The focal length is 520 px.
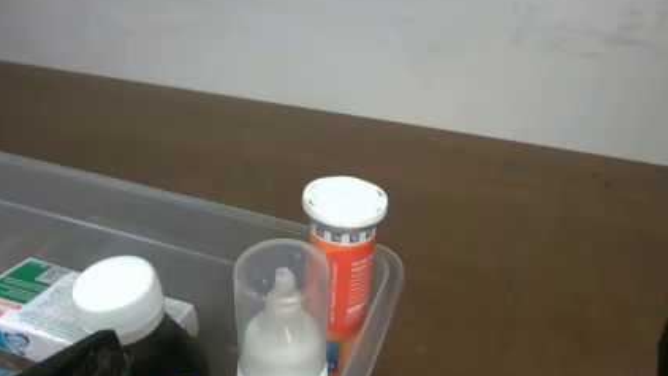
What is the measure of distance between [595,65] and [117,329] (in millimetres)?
525

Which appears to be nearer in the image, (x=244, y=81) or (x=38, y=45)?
(x=244, y=81)

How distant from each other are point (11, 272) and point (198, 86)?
0.410m

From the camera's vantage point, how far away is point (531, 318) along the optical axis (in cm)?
35.0

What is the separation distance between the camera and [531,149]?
581 mm

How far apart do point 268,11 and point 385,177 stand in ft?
0.853

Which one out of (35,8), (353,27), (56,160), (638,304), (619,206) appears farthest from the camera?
(35,8)

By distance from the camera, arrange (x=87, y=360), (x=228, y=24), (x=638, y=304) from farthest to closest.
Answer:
(x=228, y=24) → (x=638, y=304) → (x=87, y=360)

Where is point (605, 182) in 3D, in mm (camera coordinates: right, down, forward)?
(286, -6, 520)

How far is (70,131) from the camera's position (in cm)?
57.8

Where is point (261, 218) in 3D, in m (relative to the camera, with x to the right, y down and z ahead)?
(-0.036, 0.016, 0.268)

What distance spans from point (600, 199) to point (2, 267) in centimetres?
50.5

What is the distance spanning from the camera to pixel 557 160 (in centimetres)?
55.9

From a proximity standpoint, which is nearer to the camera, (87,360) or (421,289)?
(87,360)

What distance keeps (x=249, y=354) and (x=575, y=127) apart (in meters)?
0.517

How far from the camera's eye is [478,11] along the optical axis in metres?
0.542

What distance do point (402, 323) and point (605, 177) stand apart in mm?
321

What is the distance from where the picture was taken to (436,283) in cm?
37.9

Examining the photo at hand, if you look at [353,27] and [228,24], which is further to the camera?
[228,24]

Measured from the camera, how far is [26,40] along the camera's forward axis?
0.738 m

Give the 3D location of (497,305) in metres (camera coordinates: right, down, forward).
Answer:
(0.117, 0.084, 0.361)

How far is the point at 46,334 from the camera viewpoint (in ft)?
0.943

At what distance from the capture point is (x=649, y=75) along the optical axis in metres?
0.515
